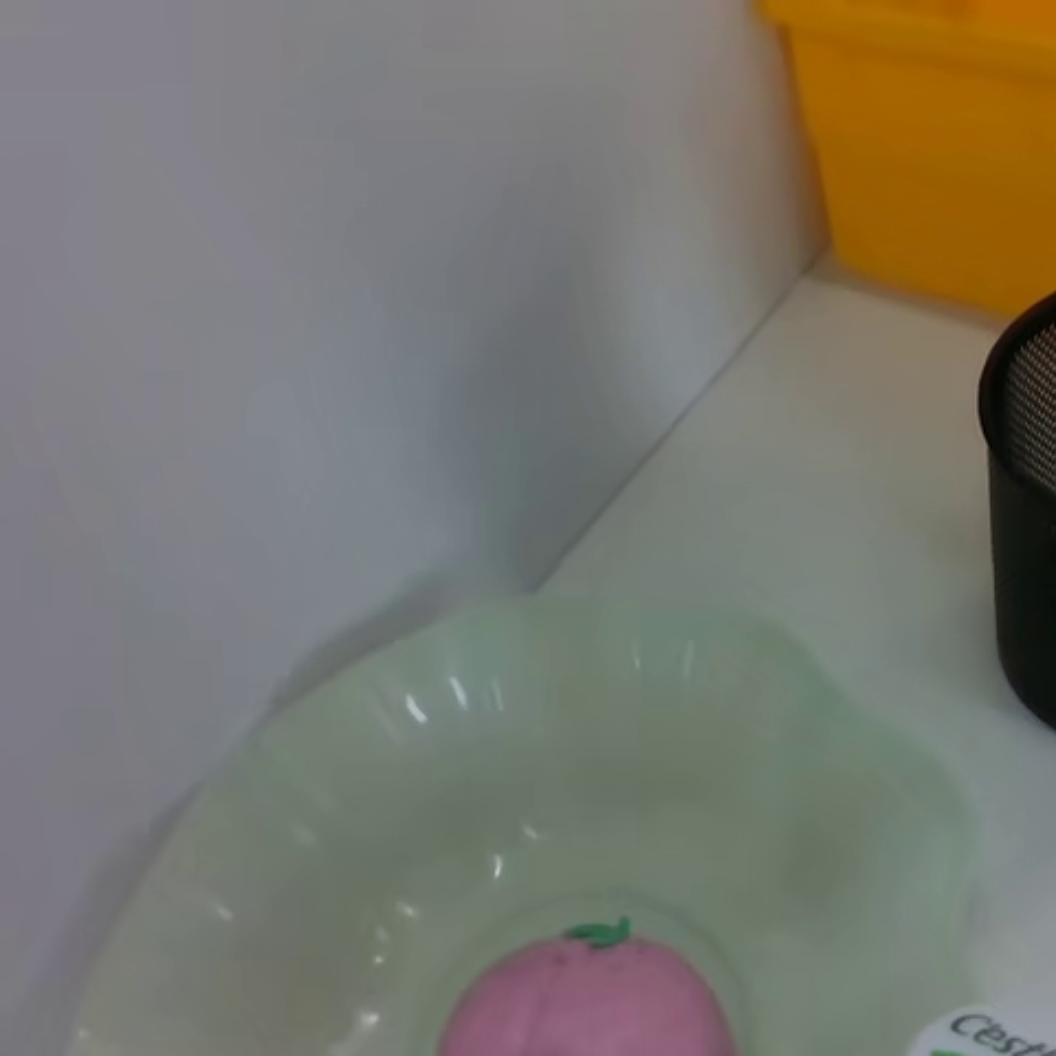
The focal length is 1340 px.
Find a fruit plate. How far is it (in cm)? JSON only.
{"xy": [540, 768], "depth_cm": 37.8}
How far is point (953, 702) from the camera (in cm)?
38.5
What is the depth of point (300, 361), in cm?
32.2
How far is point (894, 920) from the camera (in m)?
0.328
